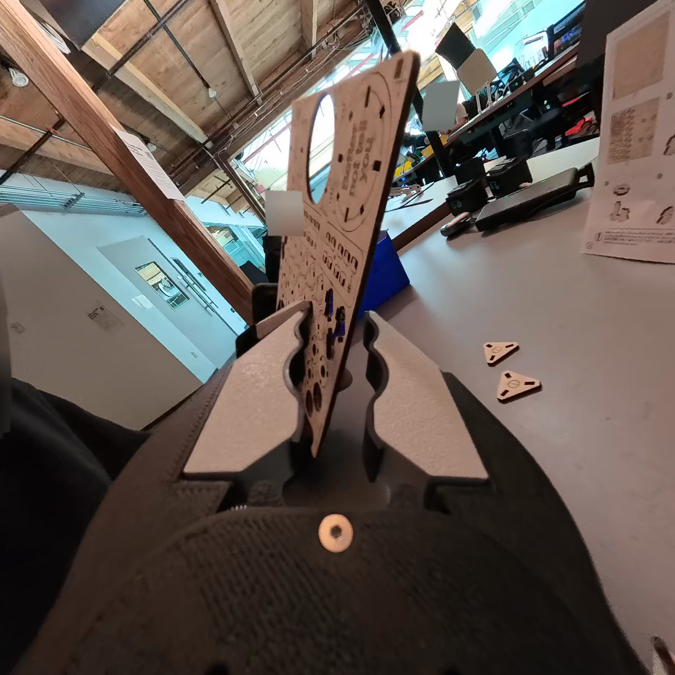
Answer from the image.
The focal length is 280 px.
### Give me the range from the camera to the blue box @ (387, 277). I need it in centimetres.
48.8cm

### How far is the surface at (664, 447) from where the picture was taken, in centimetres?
13.5cm

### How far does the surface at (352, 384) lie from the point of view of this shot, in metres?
0.349m

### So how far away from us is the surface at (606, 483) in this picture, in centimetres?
13.8cm

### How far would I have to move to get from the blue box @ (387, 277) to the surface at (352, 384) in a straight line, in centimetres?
22.3cm

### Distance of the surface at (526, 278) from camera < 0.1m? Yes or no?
no

